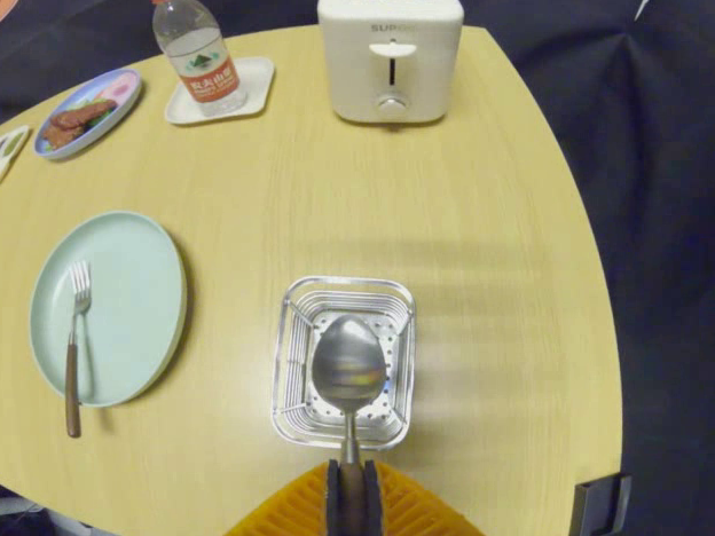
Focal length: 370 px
Find the depth of the point at (643, 464).
Answer:
28.0 centimeters
Looking at this photo, would you say the point at (618, 192) is nearer to the camera than the point at (634, 331)? Answer yes or no.
Answer:
No
For my depth test, please say which of the point at (139, 148) and the point at (215, 55) is the farther object.
Answer:
The point at (139, 148)
How far from the camera would you say the point at (187, 243) is?
Answer:
32.8 centimeters
What depth does the camera see the point at (155, 211) at?
Answer:
34.6 centimeters
